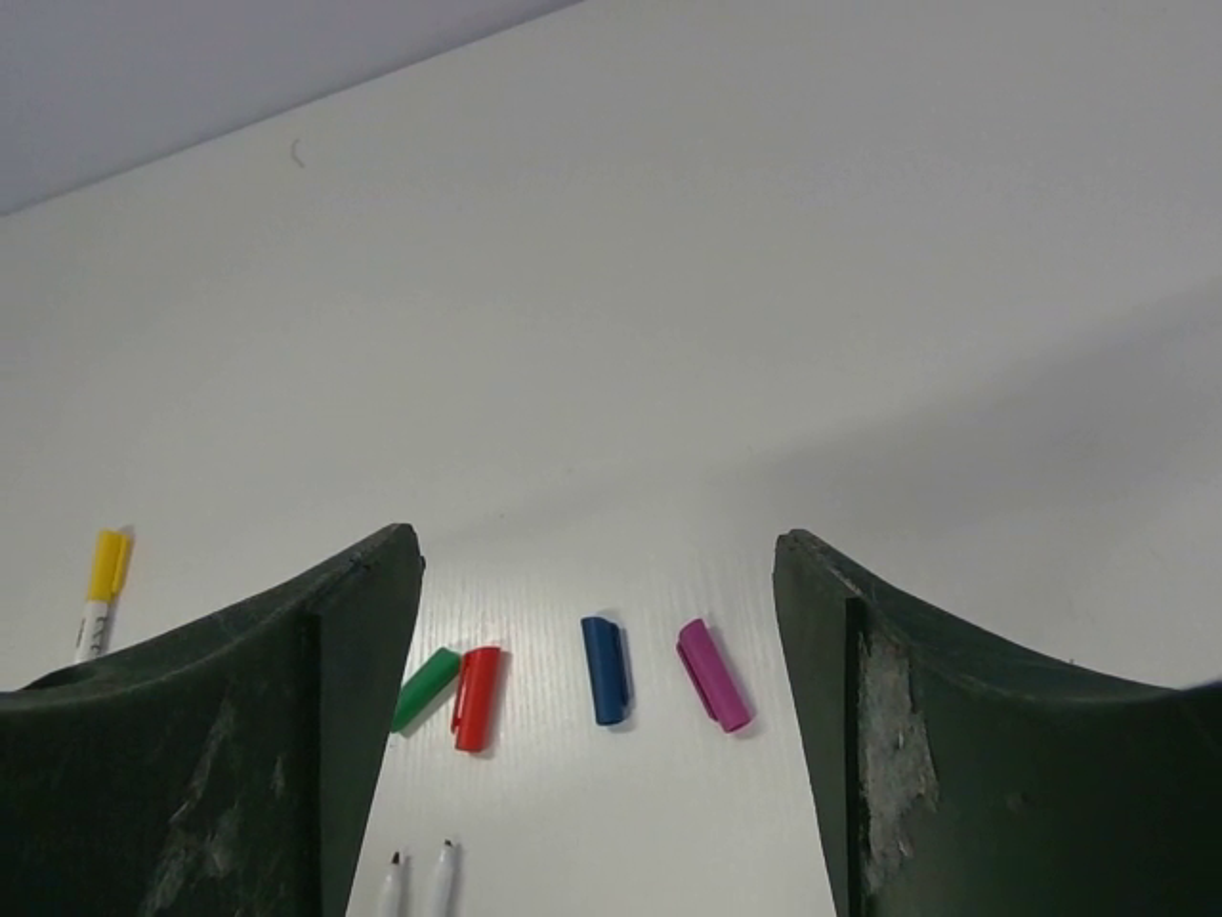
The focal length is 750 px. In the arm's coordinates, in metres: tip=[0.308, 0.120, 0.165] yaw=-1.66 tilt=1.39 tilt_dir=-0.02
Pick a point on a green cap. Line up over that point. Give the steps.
Green cap: at (430, 679)
Going straight down, the gripper lands at: (751, 690)
Error right in the image ≈ -0.131 m
Error up in the image ≈ 0.009 m
Image right, in the arm's axes = (cos(yaw), sin(yaw)) = (cos(-1.66), sin(-1.66)) = (-0.089, -0.996)
Image up, in the arm's axes = (-sin(yaw), cos(yaw)) = (0.996, -0.089)
Move = error right × image right + error up × image up = -0.131 × (-0.089, -0.996) + 0.009 × (0.996, -0.089) = (0.021, 0.130) m
Goal = tip + move = (0.308, 0.120) + (0.021, 0.130) = (0.329, 0.250) m
Distance to move = √(0.021² + 0.130²) = 0.132 m
Lined up to begin with (within 0.02 m)? 0.132 ≥ 0.02, so no
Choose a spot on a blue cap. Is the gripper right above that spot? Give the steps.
Blue cap: at (604, 644)
Going straight down, the gripper lands at: (751, 690)
Error right in the image ≈ -0.055 m
Error up in the image ≈ 0.018 m
Image right, in the arm's axes = (cos(yaw), sin(yaw)) = (cos(-1.66), sin(-1.66)) = (-0.089, -0.996)
Image up, in the arm's axes = (-sin(yaw), cos(yaw)) = (0.996, -0.089)
Move = error right × image right + error up × image up = -0.055 × (-0.089, -0.996) + 0.018 × (0.996, -0.089) = (0.023, 0.053) m
Goal = tip + move = (0.308, 0.120) + (0.023, 0.053) = (0.331, 0.173) m
Distance to move = √(0.023² + 0.053²) = 0.058 m
Lined up (within 0.02 m)? 0.058 ≥ 0.02, so no
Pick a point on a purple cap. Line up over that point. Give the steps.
Purple cap: at (697, 650)
Going straight down, the gripper lands at: (751, 690)
Error right in the image ≈ -0.017 m
Error up in the image ≈ 0.014 m
Image right, in the arm's axes = (cos(yaw), sin(yaw)) = (cos(-1.66), sin(-1.66)) = (-0.089, -0.996)
Image up, in the arm's axes = (-sin(yaw), cos(yaw)) = (0.996, -0.089)
Move = error right × image right + error up × image up = -0.017 × (-0.089, -0.996) + 0.014 × (0.996, -0.089) = (0.015, 0.016) m
Goal = tip + move = (0.308, 0.120) + (0.015, 0.016) = (0.323, 0.136) m
Distance to move = √(0.015² + 0.016²) = 0.022 m
Lined up to begin with (within 0.02 m)? 0.022 ≥ 0.02, so no
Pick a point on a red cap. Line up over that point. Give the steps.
Red cap: at (482, 663)
Going straight down, the gripper lands at: (751, 690)
Error right in the image ≈ -0.107 m
Error up in the image ≈ 0.014 m
Image right, in the arm's axes = (cos(yaw), sin(yaw)) = (cos(-1.66), sin(-1.66)) = (-0.089, -0.996)
Image up, in the arm's axes = (-sin(yaw), cos(yaw)) = (0.996, -0.089)
Move = error right × image right + error up × image up = -0.107 × (-0.089, -0.996) + 0.014 × (0.996, -0.089) = (0.023, 0.105) m
Goal = tip + move = (0.308, 0.120) + (0.023, 0.105) = (0.331, 0.225) m
Distance to move = √(0.023² + 0.105²) = 0.107 m
Lined up to begin with (within 0.02 m)? 0.107 ≥ 0.02, so no
